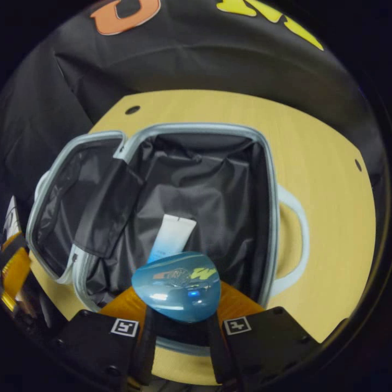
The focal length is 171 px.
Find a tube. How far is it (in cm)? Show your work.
Location: (171, 237)
Edge pixels: (156, 236), (184, 247)
Size in pixels = sqrt((184 - 156)^2 + (247 - 236)^2) = 30 px
Physical size ≈ 4.4 cm
Depth = focal length * physical size / size in pixels = 171 * 4.4 / 30 = 25.1 cm
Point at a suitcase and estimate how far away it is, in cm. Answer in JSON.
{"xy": [272, 218], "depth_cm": 16.6}
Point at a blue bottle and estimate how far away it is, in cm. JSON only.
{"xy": [176, 288], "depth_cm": 8.1}
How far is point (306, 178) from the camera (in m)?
0.262
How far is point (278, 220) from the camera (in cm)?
16.1
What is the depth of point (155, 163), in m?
0.299
